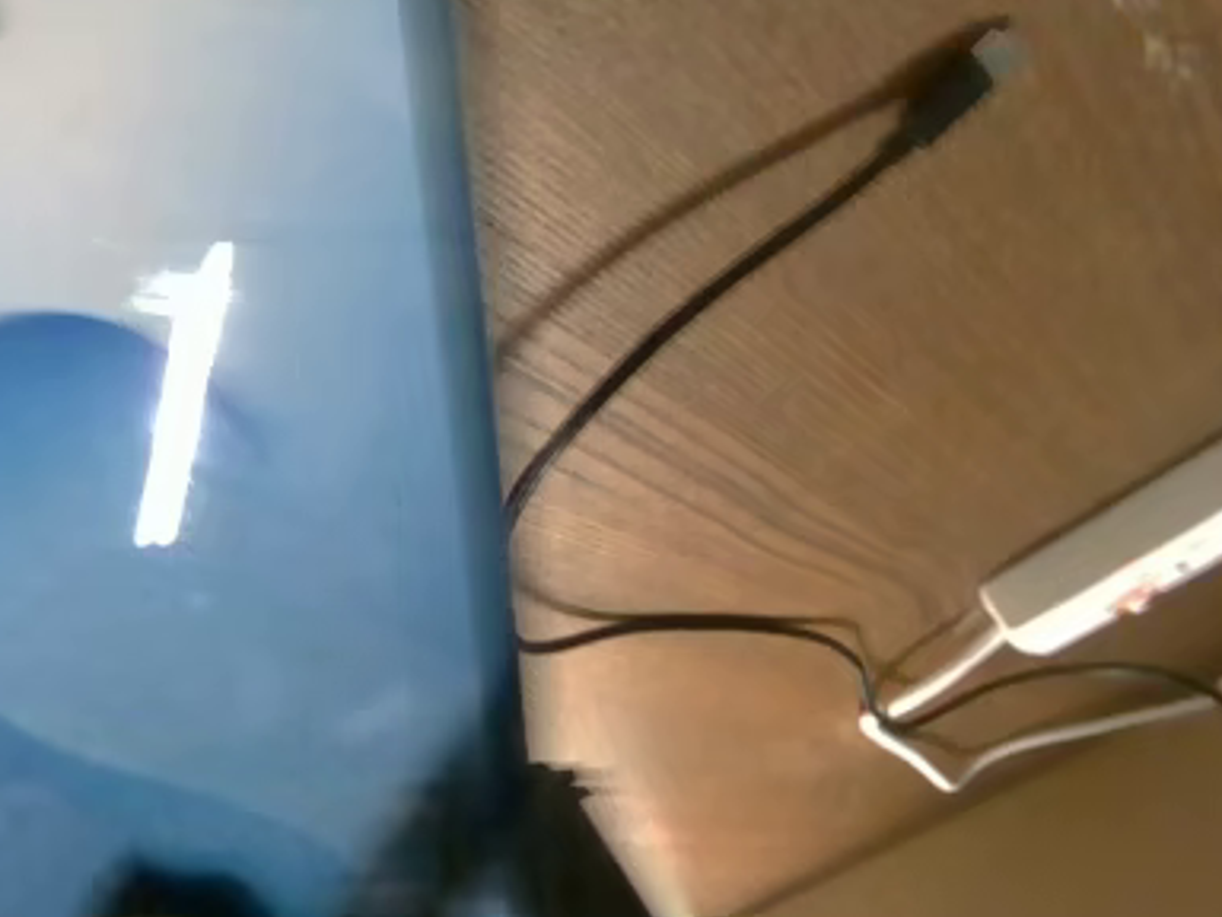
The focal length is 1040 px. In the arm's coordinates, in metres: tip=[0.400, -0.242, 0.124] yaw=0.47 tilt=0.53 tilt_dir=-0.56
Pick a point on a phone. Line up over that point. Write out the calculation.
Phone: at (30, 176)
Going straight down, the gripper lands at: (289, 136)
Offset right in the image ~ -0.040 m
Offset up in the image ~ -0.001 m
Image right, in the arm's axes = (cos(yaw), sin(yaw)) = (cos(0.47), sin(0.47)) = (0.892, 0.453)
Image up, in the arm's axes = (-sin(yaw), cos(yaw)) = (-0.453, 0.892)
Move = offset right * image right + offset up * image up = -0.040 * (0.892, 0.453) + (-0.001) * (-0.453, 0.892) = (-0.035, -0.019) m
Target = tip + move = (0.400, -0.242) + (-0.035, -0.019) = (0.365, -0.261) m
Distance to move = sqrt((-0.035)**2 + (-0.019)**2) = 0.040 m
Lined up to begin with (within 0.02 m)? 0.040 >= 0.02, so no
